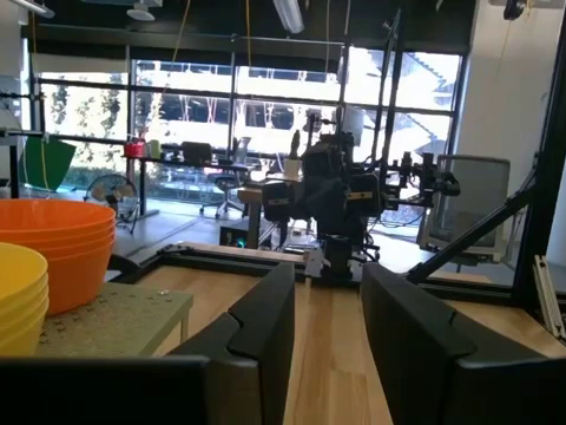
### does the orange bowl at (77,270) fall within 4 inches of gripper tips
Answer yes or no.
No

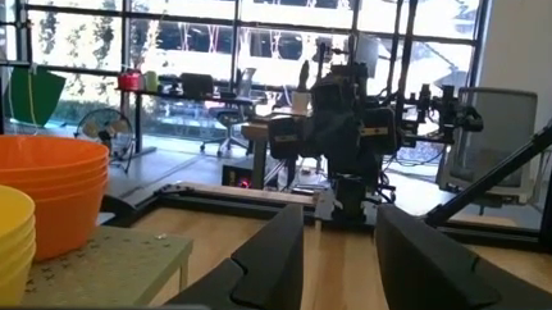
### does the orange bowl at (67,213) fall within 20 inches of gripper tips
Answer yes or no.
Yes

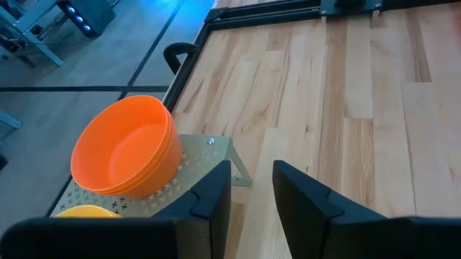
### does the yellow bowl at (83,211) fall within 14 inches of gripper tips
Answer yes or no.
Yes

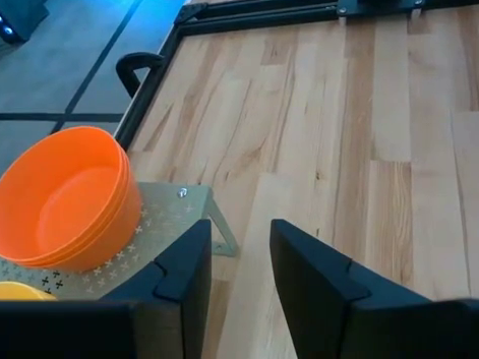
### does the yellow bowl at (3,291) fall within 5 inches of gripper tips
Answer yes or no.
No

